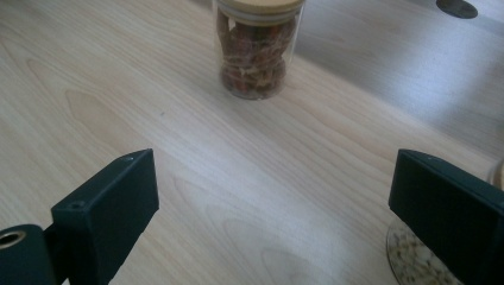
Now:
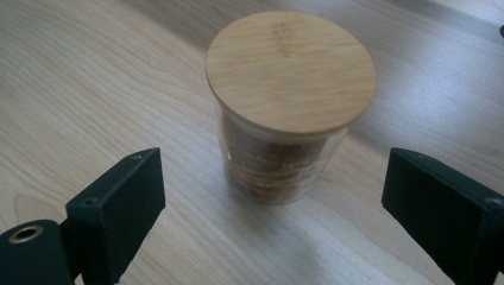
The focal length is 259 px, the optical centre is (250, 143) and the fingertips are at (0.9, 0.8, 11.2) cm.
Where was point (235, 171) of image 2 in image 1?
[226, 64]
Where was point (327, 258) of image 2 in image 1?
[289, 130]
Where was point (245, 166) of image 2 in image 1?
[231, 53]
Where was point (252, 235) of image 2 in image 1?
[238, 117]
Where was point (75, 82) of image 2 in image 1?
[104, 24]
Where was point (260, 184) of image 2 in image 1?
[242, 71]
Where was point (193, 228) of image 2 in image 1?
[195, 112]
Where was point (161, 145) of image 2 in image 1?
[171, 64]
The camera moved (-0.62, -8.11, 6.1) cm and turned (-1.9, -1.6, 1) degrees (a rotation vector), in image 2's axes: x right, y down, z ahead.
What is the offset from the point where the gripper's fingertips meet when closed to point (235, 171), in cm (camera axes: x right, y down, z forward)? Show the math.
Match in image 1: (226, 64)
Lens distortion: small
With the camera's turn undone = (226, 64) rotated by (1.9, 1.6, -1) degrees = (232, 55)
Shift in y = 55 - 171 = -116 px
Pixels from centre = 55 - 143 = -88 px
Depth = (focal length * move down - pixels from centre * move ahead) / shift = (259 * (-8.11) - (-88) * 6.1) / (-116) = (-2100.49 - (-536.8)) / (-116) = -1563.69 / (-116) = 13.5 cm
Right of the camera = (x - centre x) * depth / focal length = (235 - 250) * 13.5 / 259 = -0.8 cm
Down from the camera = (y - centre y) * depth / focal length = (171 - 143) * 13.5 / 259 = 1.5 cm
From the fingertips = (right, down, depth) - fingertips = (-0.8, 1.5, 13.5) - (0.9, 0.8, 11.2) = (-1.7, 0.7, 2.3) cm
Would the fingertips close on that exact spot? no
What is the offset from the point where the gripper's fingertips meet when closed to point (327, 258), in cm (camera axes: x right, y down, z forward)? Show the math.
Match in image 1: (289, 130)
Lens distortion: small
With the camera's turn undone = (289, 130) rotated by (1.9, 1.6, -1) degrees = (296, 121)
Shift in y = 121 - 258 = -137 px
Pixels from centre = 121 - 143 = -22 px
Depth = (focal length * move down - pixels from centre * move ahead) / shift = (259 * (-8.11) - (-22) * 6.1) / (-137) = (-2100.49 - (-134.2)) / (-137) = -1966.29 / (-137) = 14.4 cm
Right of the camera = (x - centre x) * depth / focal length = (327 - 250) * 14.4 / 259 = 4.3 cm
Down from the camera = (y - centre y) * depth / focal length = (258 - 143) * 14.4 / 259 = 6.4 cm
From the fingertips = (right, down, depth) - fingertips = (4.3, 6.4, 14.4) - (0.9, 0.8, 11.2) = (3.4, 5.6, 3.2) cm
Would the fingertips close on that exact spot? no
